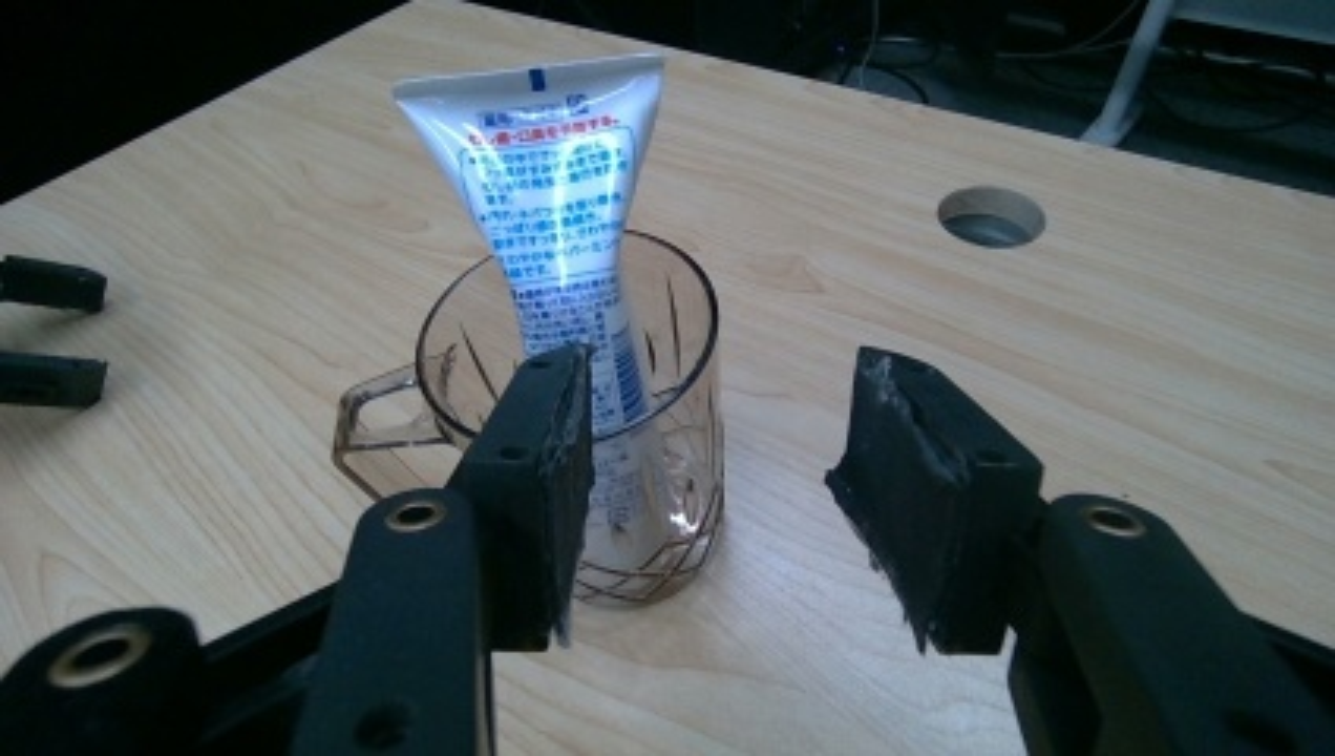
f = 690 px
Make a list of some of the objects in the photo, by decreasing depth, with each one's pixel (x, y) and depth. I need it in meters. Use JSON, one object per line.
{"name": "clear glass mug", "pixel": [480, 278], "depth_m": 0.191}
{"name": "white toothpaste tube", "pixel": [546, 162], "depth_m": 0.159}

